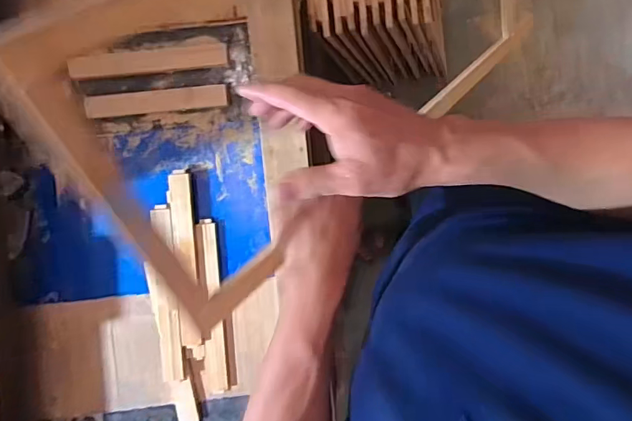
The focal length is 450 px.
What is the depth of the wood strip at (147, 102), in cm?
64.1
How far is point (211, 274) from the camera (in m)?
0.643
